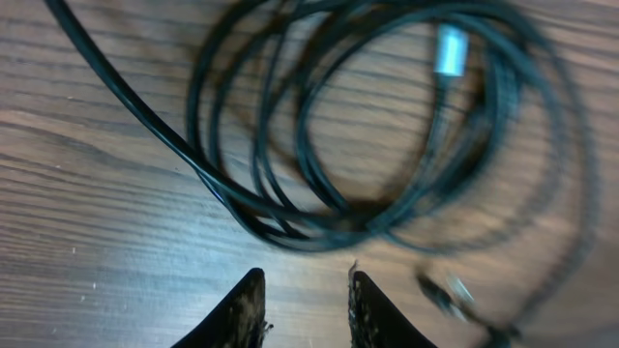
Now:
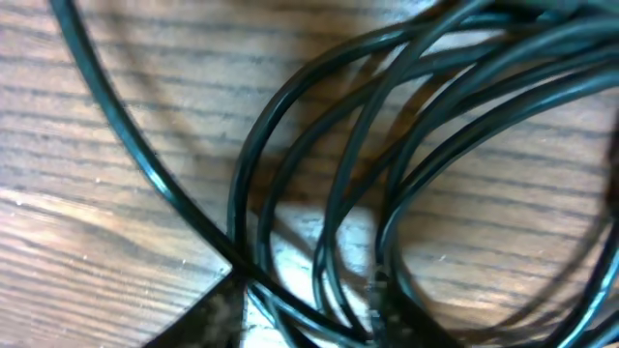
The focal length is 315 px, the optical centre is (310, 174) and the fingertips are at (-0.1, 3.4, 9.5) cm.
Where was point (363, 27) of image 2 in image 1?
out of view
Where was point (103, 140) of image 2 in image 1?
[76, 63]
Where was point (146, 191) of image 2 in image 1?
[113, 106]
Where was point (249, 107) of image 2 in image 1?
[193, 39]
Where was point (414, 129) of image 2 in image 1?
[307, 54]
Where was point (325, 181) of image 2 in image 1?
[251, 94]
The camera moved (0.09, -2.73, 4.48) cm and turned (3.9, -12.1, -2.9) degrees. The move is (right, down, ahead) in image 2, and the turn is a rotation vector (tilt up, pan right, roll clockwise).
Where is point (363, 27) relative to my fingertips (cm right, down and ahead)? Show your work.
In image 1: out of view, so can't triangulate
Estimated depth: about 7.8 cm
Right of the camera = (x - centre x) * depth / focal length = (363 - 310) * 7.8 / 315 = 1.3 cm
Down from the camera = (y - centre y) * depth / focal length = (27 - 174) * 7.8 / 315 = -3.6 cm
From the fingertips = (right, down, depth) - fingertips = (1.3, -3.6, 7.8) - (-0.1, 3.4, 9.5) = (1.4, -7.0, -1.7) cm
Would closing now pinch that exact spot? no
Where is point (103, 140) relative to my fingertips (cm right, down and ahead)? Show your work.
In image 1: (76, 63)
Lens distortion: small
Without the rotation = (76, 63) rotated by (-3.9, 12.1, 2.9) degrees = (174, 89)
Shift in x = 174 - 103 = 71 px
Pixels from centre = 174 - 310 = -136 px
Depth = (focal length * move right - pixels from centre * move ahead) / shift = (315 * 0.09 - (-136) * 4.48) / 71 = (28.35 - (-609.28)) / 71 = 637.63 / 71 = 9.0 cm
Right of the camera = (x - centre x) * depth / focal length = (103 - 310) * 9.0 / 315 = -5.9 cm
Down from the camera = (y - centre y) * depth / focal length = (140 - 174) * 9.0 / 315 = -1.0 cm
From the fingertips = (right, down, depth) - fingertips = (-5.9, -1.0, 9.0) - (-0.1, 3.4, 9.5) = (-5.8, -4.4, -0.5) cm
Would closing now pinch that exact spot? no
